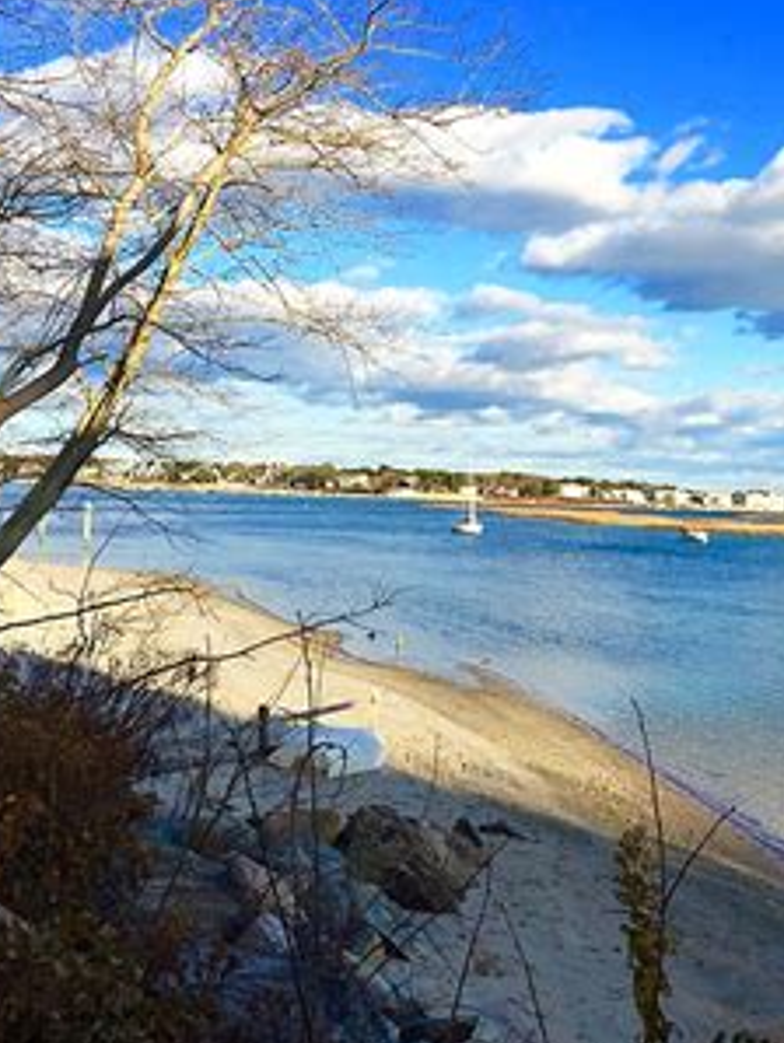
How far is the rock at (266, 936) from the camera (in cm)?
618.0
